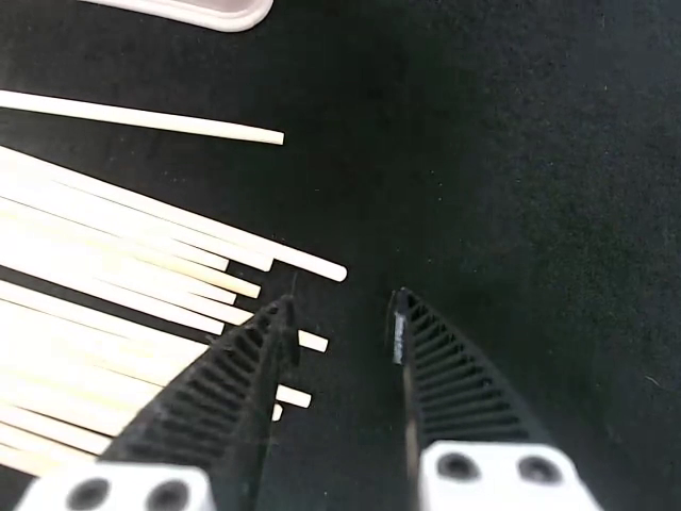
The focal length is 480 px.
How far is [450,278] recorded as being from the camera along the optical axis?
18.5cm

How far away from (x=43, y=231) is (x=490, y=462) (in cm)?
16.4

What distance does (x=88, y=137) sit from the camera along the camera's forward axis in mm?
180

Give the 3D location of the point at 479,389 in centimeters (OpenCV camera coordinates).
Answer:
(2.9, 2.8, 9.8)

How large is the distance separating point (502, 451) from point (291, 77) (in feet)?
0.515

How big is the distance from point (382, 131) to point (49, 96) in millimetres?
126

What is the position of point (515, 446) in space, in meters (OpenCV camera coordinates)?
(0.030, 0.033, 0.082)

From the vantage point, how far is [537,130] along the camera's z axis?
0.649ft

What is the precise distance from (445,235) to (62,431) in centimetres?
15.2

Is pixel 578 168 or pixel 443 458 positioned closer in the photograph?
pixel 443 458

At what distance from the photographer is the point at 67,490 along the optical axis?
0.235 feet

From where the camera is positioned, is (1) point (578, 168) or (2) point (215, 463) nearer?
(2) point (215, 463)

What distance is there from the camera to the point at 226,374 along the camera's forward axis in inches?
4.06

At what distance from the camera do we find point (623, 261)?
0.192 meters

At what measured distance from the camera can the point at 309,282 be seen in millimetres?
179

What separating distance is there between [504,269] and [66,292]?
16.1 centimetres

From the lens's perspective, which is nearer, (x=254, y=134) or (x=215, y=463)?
(x=215, y=463)

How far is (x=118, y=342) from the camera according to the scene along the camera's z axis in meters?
0.169

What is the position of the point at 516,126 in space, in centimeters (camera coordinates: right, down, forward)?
(7.4, -5.0, 19.7)

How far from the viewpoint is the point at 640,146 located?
0.660ft
